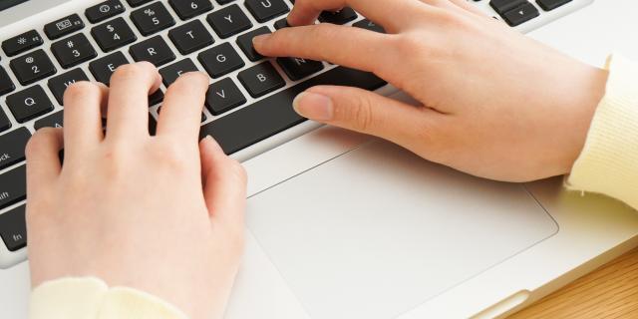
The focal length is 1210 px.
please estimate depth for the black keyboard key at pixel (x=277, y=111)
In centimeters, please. 52.5 centimeters
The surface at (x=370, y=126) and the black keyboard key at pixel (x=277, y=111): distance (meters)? 0.043 meters
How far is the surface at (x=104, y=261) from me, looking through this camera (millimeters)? 453 millimeters
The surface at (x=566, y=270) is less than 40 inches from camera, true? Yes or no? yes
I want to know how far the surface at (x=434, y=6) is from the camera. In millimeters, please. 533 millimeters
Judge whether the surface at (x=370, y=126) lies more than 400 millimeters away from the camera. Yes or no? yes
